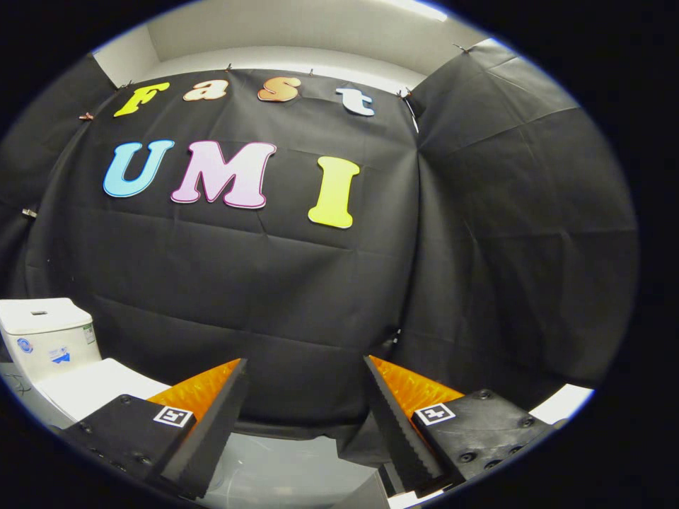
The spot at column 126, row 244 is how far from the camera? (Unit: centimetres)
59.1 centimetres.

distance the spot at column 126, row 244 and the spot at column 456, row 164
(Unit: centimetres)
135.5 centimetres.

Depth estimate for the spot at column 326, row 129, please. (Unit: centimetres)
92.2 centimetres.

